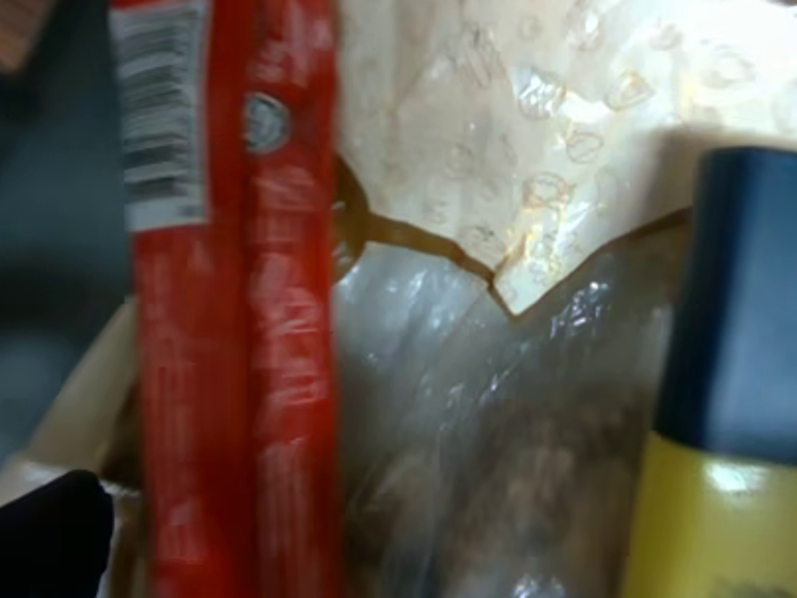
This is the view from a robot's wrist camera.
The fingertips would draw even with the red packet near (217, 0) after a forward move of 0.4 inches.
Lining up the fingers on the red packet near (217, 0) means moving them 1.0 inches left and 2.7 inches up.
